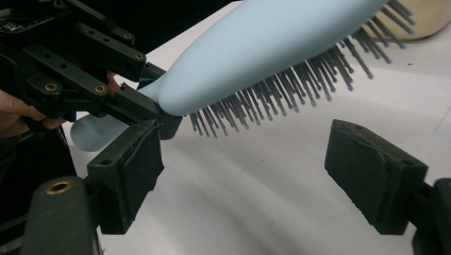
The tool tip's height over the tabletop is 6.1 cm.
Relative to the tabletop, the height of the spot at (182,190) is 0.0 cm.
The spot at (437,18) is 2.1 cm above the tabletop.
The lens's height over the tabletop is 13.7 cm.
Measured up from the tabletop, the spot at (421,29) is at 1.5 cm.
